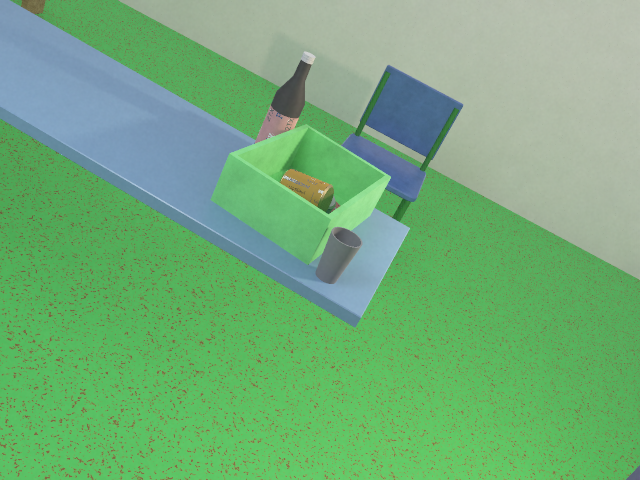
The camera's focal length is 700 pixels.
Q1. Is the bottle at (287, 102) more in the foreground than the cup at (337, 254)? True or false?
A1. False.

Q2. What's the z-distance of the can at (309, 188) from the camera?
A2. 5.0ft.

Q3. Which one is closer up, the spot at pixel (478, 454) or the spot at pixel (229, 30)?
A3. The spot at pixel (478, 454).

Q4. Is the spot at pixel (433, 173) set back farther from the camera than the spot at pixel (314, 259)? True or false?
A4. True.

